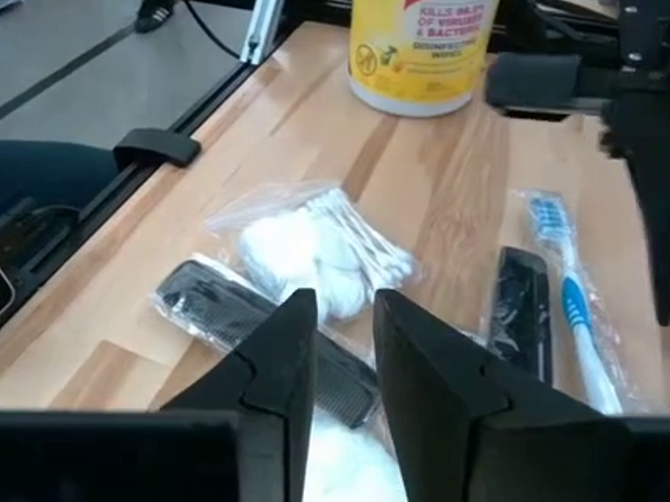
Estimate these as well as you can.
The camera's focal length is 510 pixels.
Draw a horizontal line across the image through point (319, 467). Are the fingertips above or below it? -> The fingertips appear above point (319, 467) in the image.
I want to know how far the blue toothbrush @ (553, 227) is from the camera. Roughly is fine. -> Roughly 30 centimeters from the viewpoint.
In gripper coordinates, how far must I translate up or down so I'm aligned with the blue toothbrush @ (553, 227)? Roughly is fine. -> Go 5 centimeters down.
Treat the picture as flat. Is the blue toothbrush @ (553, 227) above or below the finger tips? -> The blue toothbrush @ (553, 227) appears above the finger tips in the picture.
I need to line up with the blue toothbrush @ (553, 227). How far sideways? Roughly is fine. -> From here, 14 centimeters right.
